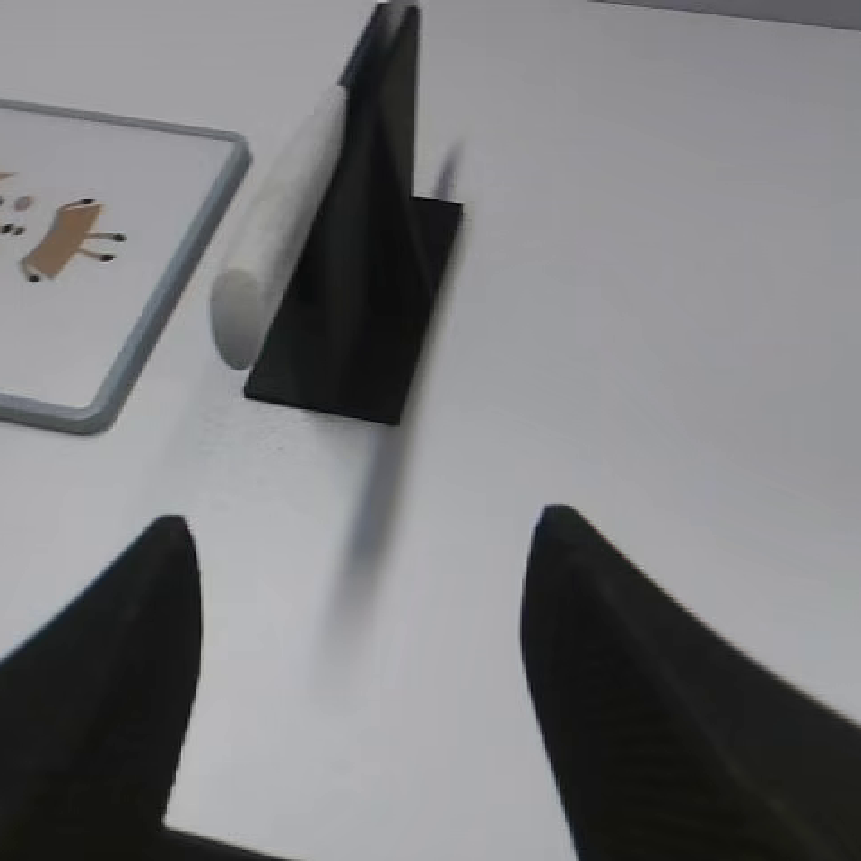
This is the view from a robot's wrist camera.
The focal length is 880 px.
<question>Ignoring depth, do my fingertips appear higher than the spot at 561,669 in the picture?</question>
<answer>yes</answer>
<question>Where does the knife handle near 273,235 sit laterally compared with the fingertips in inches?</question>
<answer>left 1.0 inches</answer>
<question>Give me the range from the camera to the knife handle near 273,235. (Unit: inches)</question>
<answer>10.8 inches</answer>
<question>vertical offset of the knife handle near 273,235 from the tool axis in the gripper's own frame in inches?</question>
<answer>up 0.2 inches</answer>
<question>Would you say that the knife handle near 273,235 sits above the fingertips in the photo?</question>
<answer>yes</answer>
